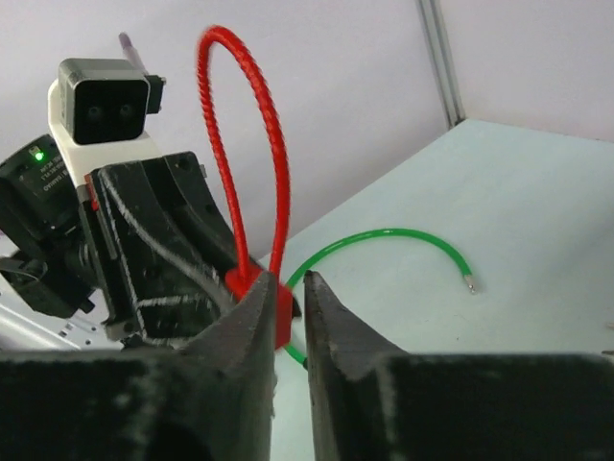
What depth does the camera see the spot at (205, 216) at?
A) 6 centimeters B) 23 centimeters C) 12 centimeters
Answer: B) 23 centimeters
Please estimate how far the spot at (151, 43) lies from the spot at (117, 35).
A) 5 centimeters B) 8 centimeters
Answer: A) 5 centimeters
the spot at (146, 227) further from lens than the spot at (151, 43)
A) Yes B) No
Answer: B) No
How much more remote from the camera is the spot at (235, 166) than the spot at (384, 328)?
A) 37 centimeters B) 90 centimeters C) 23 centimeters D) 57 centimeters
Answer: C) 23 centimeters
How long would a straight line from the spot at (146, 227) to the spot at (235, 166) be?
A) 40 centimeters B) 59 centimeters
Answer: B) 59 centimeters
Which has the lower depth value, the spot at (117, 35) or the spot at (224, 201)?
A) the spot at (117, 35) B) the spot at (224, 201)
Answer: A) the spot at (117, 35)
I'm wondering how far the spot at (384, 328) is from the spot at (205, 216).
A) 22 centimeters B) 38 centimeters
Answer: B) 38 centimeters
